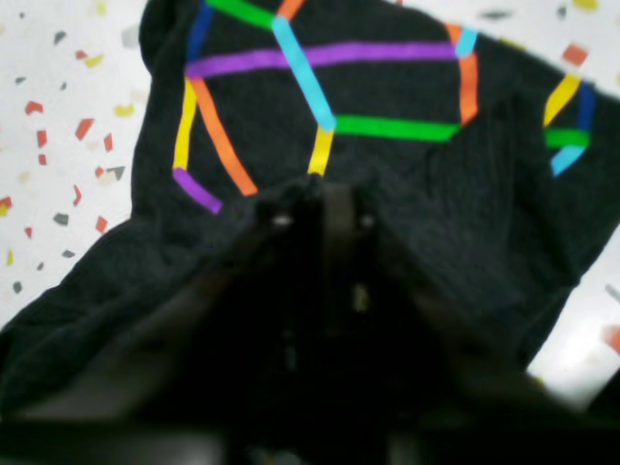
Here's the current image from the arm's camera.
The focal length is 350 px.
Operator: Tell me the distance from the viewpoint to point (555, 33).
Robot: 14 centimetres
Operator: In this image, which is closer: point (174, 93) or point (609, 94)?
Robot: Point (609, 94)
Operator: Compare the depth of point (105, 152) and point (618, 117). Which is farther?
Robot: Point (105, 152)
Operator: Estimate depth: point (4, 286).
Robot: 21 centimetres
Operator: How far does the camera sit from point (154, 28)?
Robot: 19 centimetres
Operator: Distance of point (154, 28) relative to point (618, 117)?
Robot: 22 centimetres
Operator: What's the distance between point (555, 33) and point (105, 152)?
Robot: 22 centimetres
